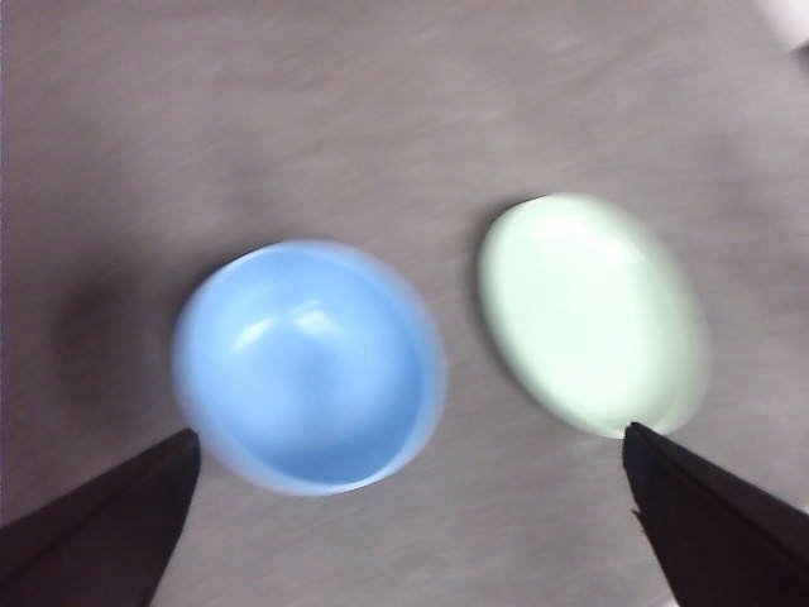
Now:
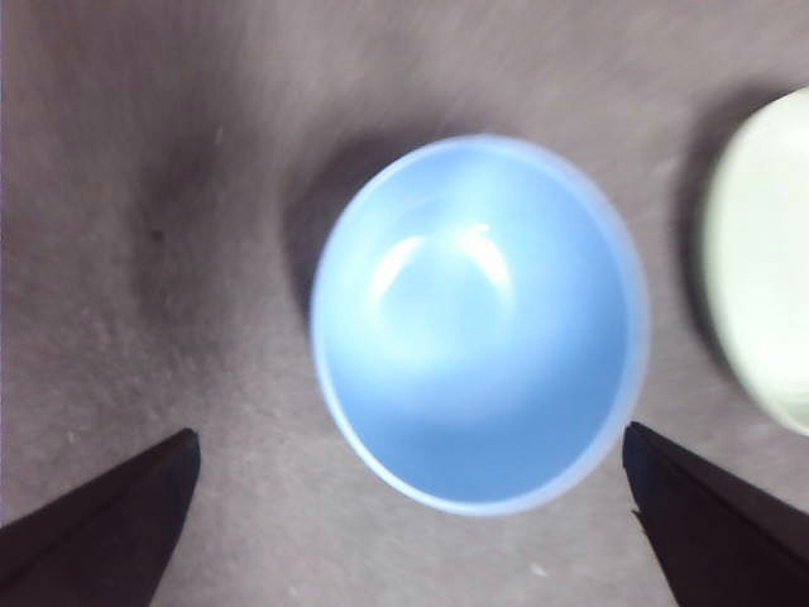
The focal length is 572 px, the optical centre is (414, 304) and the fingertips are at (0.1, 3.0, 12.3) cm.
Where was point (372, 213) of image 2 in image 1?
[223, 303]
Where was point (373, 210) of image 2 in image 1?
[223, 300]
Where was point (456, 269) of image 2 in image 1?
[300, 340]
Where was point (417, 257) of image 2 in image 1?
[268, 333]
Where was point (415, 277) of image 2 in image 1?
[268, 347]
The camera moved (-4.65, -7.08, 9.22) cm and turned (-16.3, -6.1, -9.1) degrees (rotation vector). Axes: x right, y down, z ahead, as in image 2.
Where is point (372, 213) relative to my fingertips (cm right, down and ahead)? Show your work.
In image 1: (223, 303)
Lens distortion: small
With the camera's turn undone = (223, 303) rotated by (16.3, 6.1, 9.1) degrees = (297, 112)
Disparity in y = 112 − 213 = -101 px
Pixels from centre = 112 − 304 = -192 px
Depth = (focal length × move down − pixels from centre × move ahead) / disparity = (572 × (-7.08) − (-192) × 9.22) / (-101) = (-4049.76 − (-1770.24)) / (-101) = -2279.52 / (-101) = 22.6 cm
Right of the camera = (x − centre x) × depth / focal length = (372 − 414) × 22.6 / 572 = -1.7 cm
Down from the camera = (y − centre y) × depth / focal length = (213 − 304) × 22.6 / 572 = -3.6 cm
From the fingertips = (right, down, depth) − fingertips = (-1.7, -3.6, 22.6) − (0.1, 3.0, 12.3) = (-1.8, -6.6, 10.3) cm
Between the fingers? no
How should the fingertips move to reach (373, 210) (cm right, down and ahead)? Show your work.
In image 1: (223, 300)
Lens distortion: small
With the camera's turn undone = (223, 300) rotated by (16.3, 6.1, 9.1) degrees = (297, 109)
Disparity in y = 109 − 210 = -101 px
Pixels from centre = 109 − 304 = -195 px
Depth = (focal length × move down − pixels from centre × move ahead) / disparity = (572 × (-7.08) − (-195) × 9.22) / (-101) = (-4049.76 − (-1797.9)) / (-101) = -2251.86 / (-101) = 22.3 cm
Right of the camera = (x − centre x) × depth / focal length = (373 − 414) × 22.3 / 572 = -1.6 cm
Down from the camera = (y − centre y) × depth / focal length = (210 − 304) × 22.3 / 572 = -3.7 cm
From the fingertips = (right, down, depth) − fingertips = (-1.6, -3.7, 22.3) − (0.1, 3.0, 12.3) = (-1.7, -6.7, 10.0) cm
Between the fingers? no
